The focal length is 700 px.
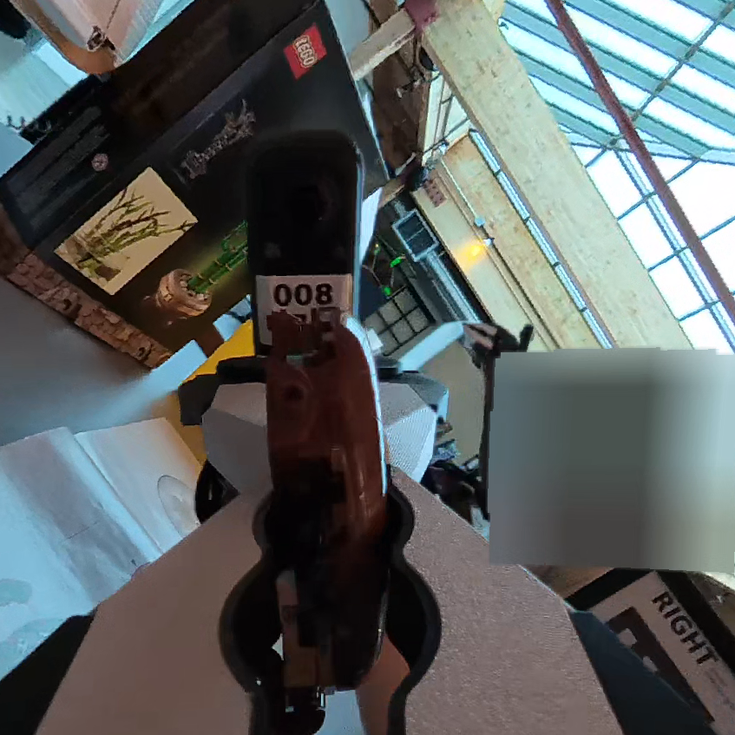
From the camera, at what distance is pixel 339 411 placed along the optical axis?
4.65 inches

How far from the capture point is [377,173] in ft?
2.094

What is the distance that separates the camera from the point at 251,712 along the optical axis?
0.072 m

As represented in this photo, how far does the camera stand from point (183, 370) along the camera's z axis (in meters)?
0.750

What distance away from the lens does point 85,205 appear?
0.478m

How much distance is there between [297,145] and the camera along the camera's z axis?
280 millimetres

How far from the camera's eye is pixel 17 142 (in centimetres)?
74.5
